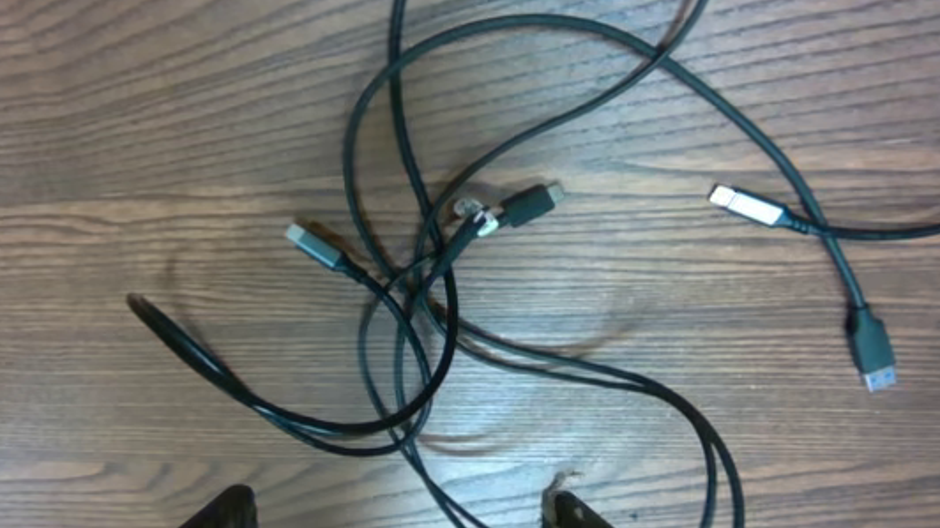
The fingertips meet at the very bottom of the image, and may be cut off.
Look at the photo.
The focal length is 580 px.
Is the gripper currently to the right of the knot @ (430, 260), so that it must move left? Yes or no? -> No.
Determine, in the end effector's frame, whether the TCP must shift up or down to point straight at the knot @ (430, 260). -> down
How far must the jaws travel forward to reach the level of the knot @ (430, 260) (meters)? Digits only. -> 0.194
